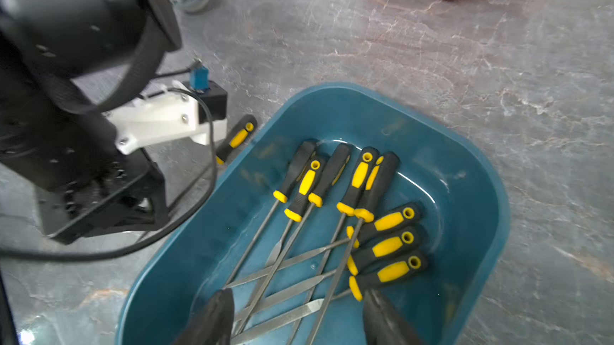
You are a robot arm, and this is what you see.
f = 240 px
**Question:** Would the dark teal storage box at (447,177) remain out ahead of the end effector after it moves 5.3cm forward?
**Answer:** yes

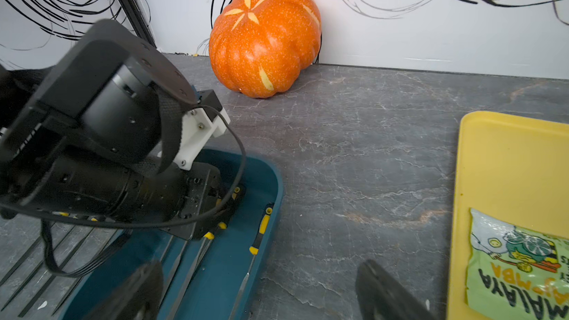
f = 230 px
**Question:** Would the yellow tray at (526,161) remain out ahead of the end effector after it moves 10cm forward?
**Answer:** yes

